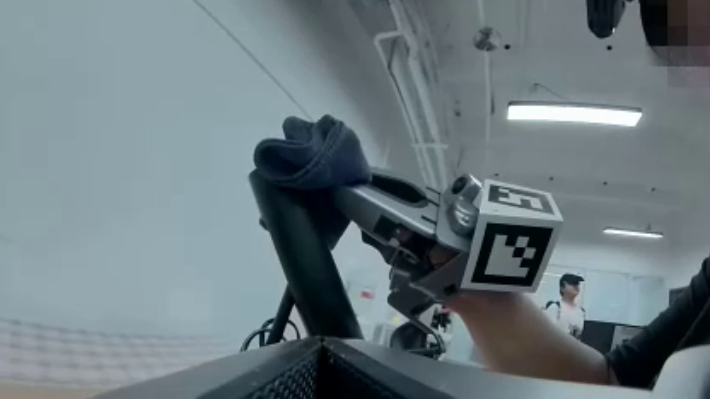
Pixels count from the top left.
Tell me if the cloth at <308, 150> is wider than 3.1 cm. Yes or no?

Yes

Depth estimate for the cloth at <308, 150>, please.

It's roughly 19.8 cm from the lens.

